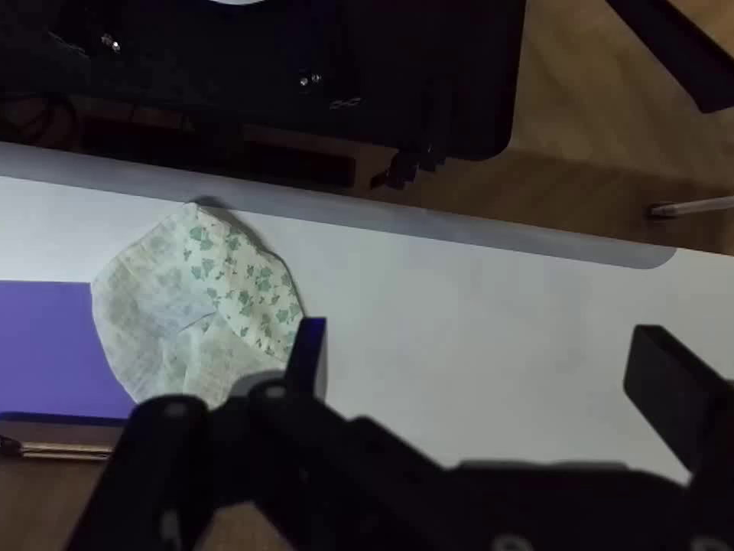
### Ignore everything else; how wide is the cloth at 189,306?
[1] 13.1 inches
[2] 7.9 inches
[2] 7.9 inches

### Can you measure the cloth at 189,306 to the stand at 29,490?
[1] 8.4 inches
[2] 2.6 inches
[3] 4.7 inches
[1] 8.4 inches

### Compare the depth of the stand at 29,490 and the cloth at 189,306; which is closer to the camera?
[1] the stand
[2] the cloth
[1] the stand

